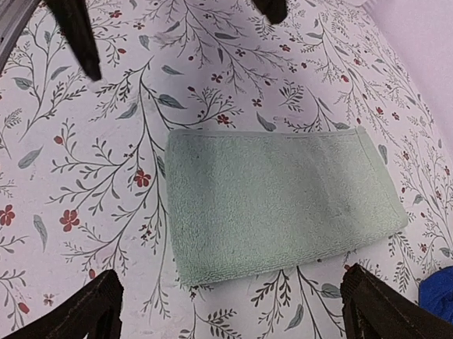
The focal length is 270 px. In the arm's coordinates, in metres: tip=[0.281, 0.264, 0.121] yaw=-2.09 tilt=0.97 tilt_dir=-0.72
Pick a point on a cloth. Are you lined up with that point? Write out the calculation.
Cloth: at (440, 288)
Where the gripper would land if it went straight down: (190, 284)
Error right in the picture ≈ 0.273 m
Error up in the picture ≈ -0.041 m
Picture right, in the arm's axes = (cos(yaw), sin(yaw)) = (cos(-2.09), sin(-2.09)) = (-0.496, -0.868)
Picture up, in the arm's axes = (-sin(yaw), cos(yaw)) = (0.868, -0.496)
Move = error right × picture right + error up × picture up = 0.273 × (-0.496, -0.868) + (-0.041) × (0.868, -0.496) = (-0.171, -0.217) m
Goal = tip + move = (0.281, 0.264) + (-0.171, -0.217) = (0.110, 0.047) m
Length of the move = √((-0.171)² + (-0.217)²) = 0.276 m
Lined up (within 0.02 m)? 0.276 ≥ 0.02, so no
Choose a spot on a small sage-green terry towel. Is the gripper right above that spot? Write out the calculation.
Small sage-green terry towel: at (263, 202)
Where the gripper would land if it went straight down: (190, 284)
Error right in the picture ≈ 0.065 m
Error up in the picture ≈ 0.075 m
Picture right, in the arm's axes = (cos(yaw), sin(yaw)) = (cos(-2.09), sin(-2.09)) = (-0.496, -0.868)
Picture up, in the arm's axes = (-sin(yaw), cos(yaw)) = (0.868, -0.496)
Move = error right × picture right + error up × picture up = 0.065 × (-0.496, -0.868) + 0.075 × (0.868, -0.496) = (0.033, -0.094) m
Goal = tip + move = (0.281, 0.264) + (0.033, -0.094) = (0.314, 0.170) m
Length of the move = √(0.033² + (-0.094)²) = 0.100 m
Lined up (within 0.02 m)? 0.100 ≥ 0.02, so no
